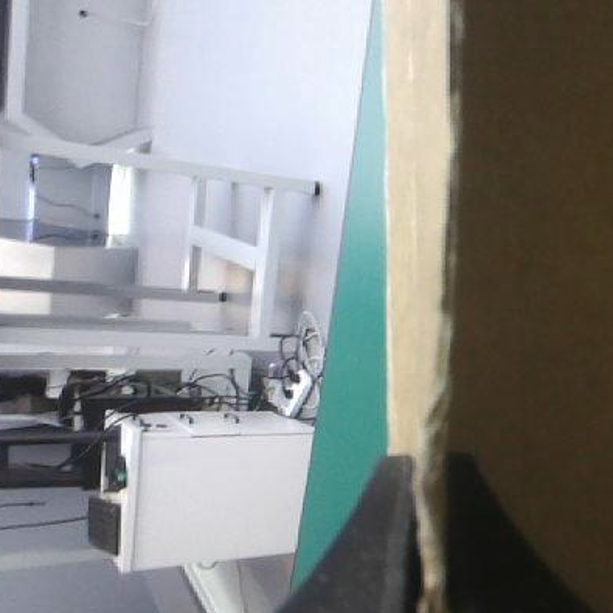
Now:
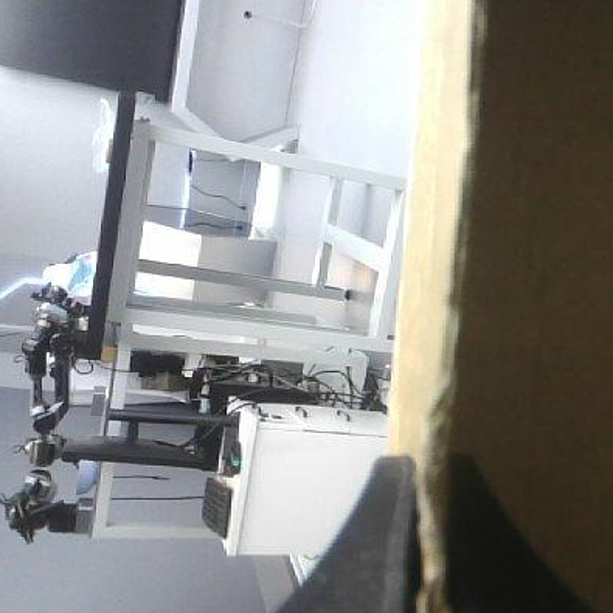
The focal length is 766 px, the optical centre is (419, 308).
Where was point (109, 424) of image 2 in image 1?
out of view
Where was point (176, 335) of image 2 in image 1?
[37, 353]
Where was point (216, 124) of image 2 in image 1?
[58, 129]
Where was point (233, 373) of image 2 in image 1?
[106, 386]
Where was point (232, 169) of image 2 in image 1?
[79, 176]
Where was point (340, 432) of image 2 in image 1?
[230, 434]
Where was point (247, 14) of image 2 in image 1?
[82, 13]
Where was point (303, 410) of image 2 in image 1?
[188, 416]
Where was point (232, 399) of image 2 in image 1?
[109, 413]
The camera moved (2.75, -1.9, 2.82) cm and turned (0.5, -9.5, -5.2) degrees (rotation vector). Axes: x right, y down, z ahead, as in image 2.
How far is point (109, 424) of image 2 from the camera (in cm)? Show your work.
In image 1: out of view, so can't triangulate
Depth: about 258.0 cm
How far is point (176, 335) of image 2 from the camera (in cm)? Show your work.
In image 1: (37, 353)
Lens distortion: small
With the camera's turn undone = (37, 353) rotated by (-0.5, 9.5, 5.2) degrees = (182, 330)
Shift in x = 182 - 176 = 6 px, too small to triangulate
Depth: about 270.8 cm
